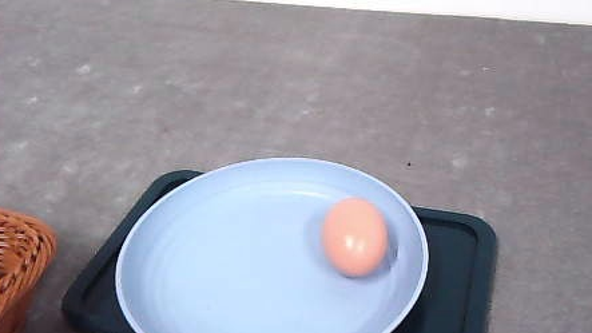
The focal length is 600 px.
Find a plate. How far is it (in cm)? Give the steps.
Location: (227, 284)
Endpoints: (116, 294), (425, 242)
Span in the image = √((425 − 116)² + (294 − 242)²) = 313 px
True span ≈ 19.4 cm
Distance from the camera = focal length × true span ÷ span in the image = 600 × 19.4 ÷ 313 = 37.2 cm
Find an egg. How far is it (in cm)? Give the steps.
Location: (354, 238)
Endpoints: (354, 198), (354, 276)
Span in the image = 276 − 198 = 78 px
True span ≈ 5.1 cm
Distance from the camera = focal length × true span ÷ span in the image = 600 × 5.1 ÷ 78 = 39.2 cm
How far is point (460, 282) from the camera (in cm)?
39.9
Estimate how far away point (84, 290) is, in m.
0.404
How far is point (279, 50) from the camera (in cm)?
65.7
